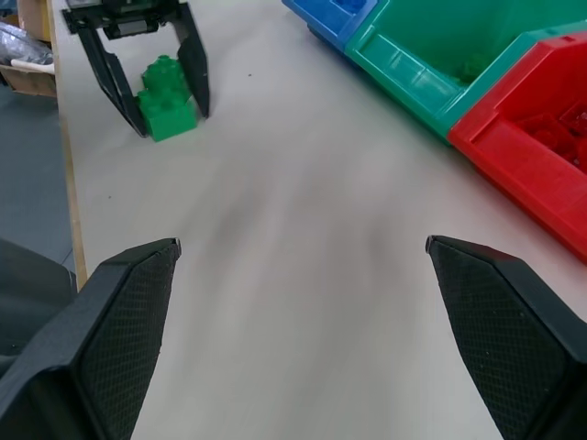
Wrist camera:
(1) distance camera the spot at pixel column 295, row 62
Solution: 31.3 centimeters
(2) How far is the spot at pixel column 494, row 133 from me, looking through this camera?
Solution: 19.8 centimeters
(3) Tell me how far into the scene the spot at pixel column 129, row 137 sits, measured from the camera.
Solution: 24.0 centimeters
